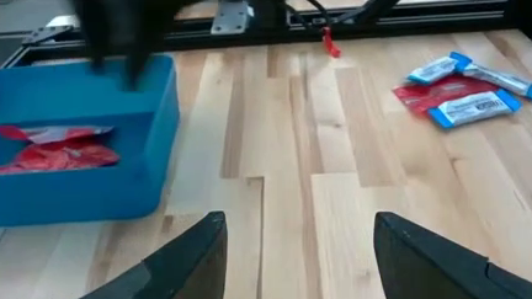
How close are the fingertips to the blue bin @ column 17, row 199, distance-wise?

About 303 mm.

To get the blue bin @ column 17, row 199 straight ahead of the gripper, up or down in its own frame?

Down.

